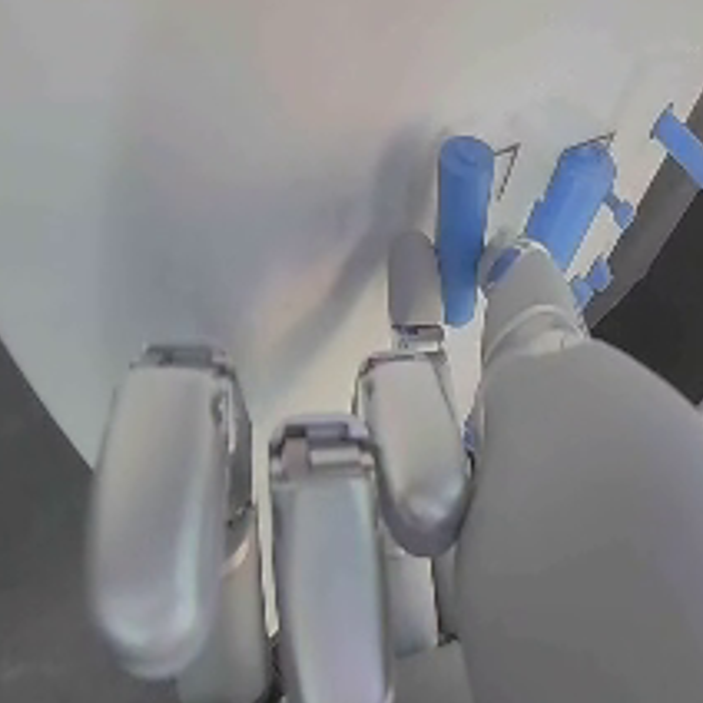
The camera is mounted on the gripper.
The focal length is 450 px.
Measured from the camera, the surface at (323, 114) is 9 centimetres away.
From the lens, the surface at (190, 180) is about 8 centimetres away.
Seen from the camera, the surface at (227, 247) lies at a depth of 10 centimetres.
